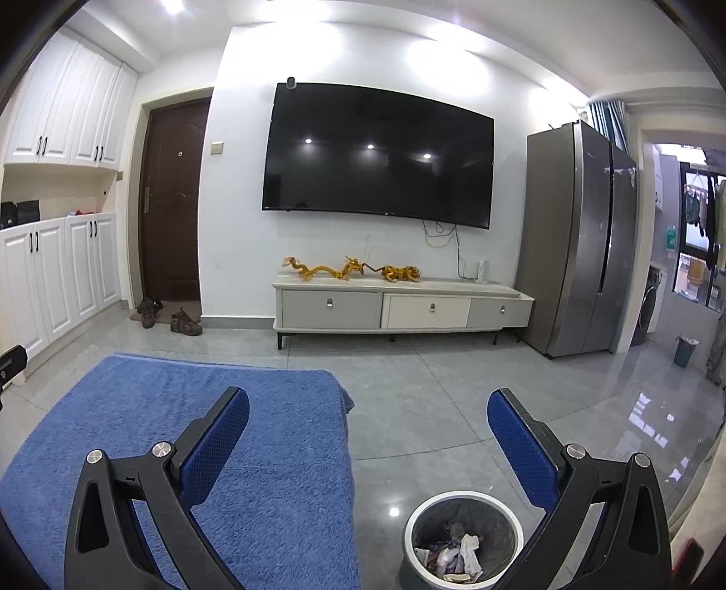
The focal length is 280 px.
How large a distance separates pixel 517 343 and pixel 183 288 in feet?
9.84

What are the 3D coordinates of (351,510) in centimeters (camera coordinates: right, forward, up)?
(-2.1, 28.3, -24.8)

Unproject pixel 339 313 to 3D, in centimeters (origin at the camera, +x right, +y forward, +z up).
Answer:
(-17.3, 164.0, -1.9)

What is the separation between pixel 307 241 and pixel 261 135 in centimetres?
80.4

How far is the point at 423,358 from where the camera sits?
1678 millimetres

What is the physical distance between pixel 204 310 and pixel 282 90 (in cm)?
161.7

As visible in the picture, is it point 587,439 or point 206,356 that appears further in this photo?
point 206,356

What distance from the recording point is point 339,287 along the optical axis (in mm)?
1589

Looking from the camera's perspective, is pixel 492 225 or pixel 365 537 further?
pixel 492 225

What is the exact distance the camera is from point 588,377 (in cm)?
146.3

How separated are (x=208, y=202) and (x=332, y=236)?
0.89 meters

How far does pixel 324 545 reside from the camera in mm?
224

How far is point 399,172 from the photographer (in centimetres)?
164.7

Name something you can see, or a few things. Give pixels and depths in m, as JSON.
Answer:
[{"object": "dark television", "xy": [379, 154], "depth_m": 1.588}, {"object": "trash bin", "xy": [461, 540], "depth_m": 0.463}, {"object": "blue rug", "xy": [144, 405], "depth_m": 0.376}, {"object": "low cabinet", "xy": [399, 309], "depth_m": 1.706}, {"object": "refrigerator", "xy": [576, 236], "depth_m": 1.435}, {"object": "grey tiled floor", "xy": [454, 386], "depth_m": 1.398}]

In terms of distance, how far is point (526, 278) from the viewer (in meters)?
1.98

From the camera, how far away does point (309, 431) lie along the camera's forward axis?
0.41m

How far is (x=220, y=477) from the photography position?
28.8 cm

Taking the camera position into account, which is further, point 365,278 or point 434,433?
point 365,278
